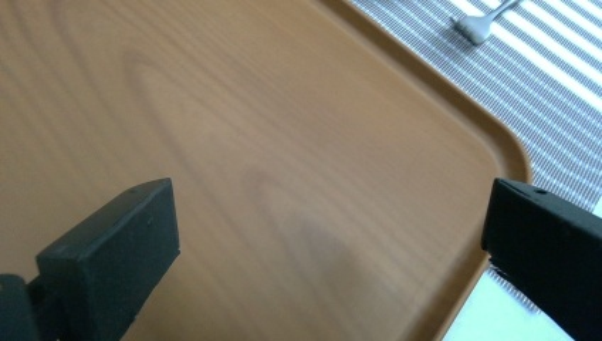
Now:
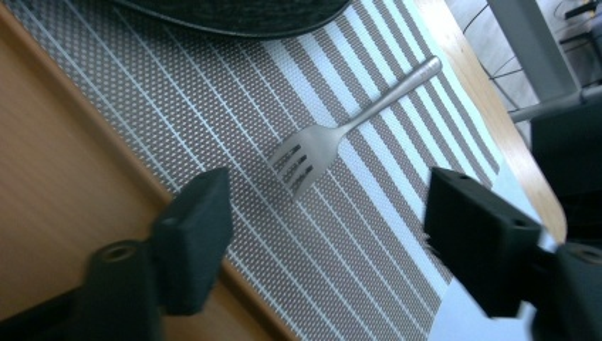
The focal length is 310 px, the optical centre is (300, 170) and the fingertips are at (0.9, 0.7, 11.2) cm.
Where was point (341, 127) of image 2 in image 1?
[488, 15]
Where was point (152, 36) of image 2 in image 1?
out of view
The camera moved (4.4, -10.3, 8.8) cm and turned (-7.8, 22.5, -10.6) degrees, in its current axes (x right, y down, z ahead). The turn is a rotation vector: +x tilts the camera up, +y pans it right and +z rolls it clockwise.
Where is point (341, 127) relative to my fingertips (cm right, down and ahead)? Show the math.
Match in image 1: (488, 15)
Lens distortion: small
Without the rotation = (488, 15) rotated by (7.8, -22.5, 10.6) degrees = (380, 12)
Shift in y = 12 - 127 = -115 px
Pixels from centre = 12 - 170 = -158 px
Depth = (focal length · move down - pixels from centre · move ahead) / shift = (310 · (-10.3) - (-158) · 8.8) / (-115) = (-3193 - (-1390.4)) / (-115) = -1802.6 / (-115) = 15.7 cm
Right of the camera = (x - centre x) · depth / focal length = (341 - 300) · 15.7 / 310 = 2.1 cm
Down from the camera = (y - centre y) · depth / focal length = (127 - 170) · 15.7 / 310 = -2.2 cm
Offset = (right, down, depth) - fingertips = (2.1, -2.2, 15.7) - (0.9, 0.7, 11.2) = (1.2, -2.9, 4.5) cm
Between the fingers? no
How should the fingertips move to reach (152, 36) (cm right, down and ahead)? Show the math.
Match in image 1: out of view, so can't triangulate
Estimated depth ≈ 11.8 cm
Right of the camera = (x - centre x) · depth / focal length = (152 - 300) · 11.8 / 310 = -5.6 cm
Down from the camera = (y - centre y) · depth / focal length = (36 - 170) · 11.8 / 310 = -5.1 cm
Offset = (right, down, depth) - fingertips = (-5.6, -5.1, 11.8) - (0.9, 0.7, 11.2) = (-6.5, -5.8, 0.6) cm
Between the fingers? no
